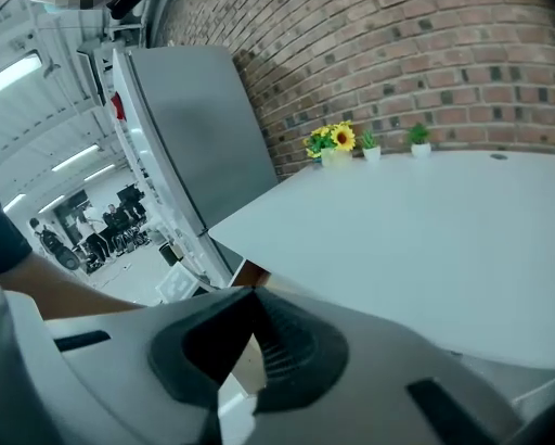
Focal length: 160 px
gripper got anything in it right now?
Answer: Nothing is clearly held, just a pale angular shape showing in the dark opening of the gripper.
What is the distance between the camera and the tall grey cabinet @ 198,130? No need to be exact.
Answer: 54 cm.
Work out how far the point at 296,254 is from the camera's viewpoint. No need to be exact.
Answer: 27 cm, roughly.
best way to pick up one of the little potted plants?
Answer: Gently by the pot, keep it upright
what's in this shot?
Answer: A wrist-camera view of a white tabletop by a brick wall with sunflowers and two small potted plants, a tall grey unit beside it, and people in the background of a bright room.
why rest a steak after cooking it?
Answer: Resting helps it keep more of its juices when you cut it.
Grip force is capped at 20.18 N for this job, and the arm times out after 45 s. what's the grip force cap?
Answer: 20.18 N
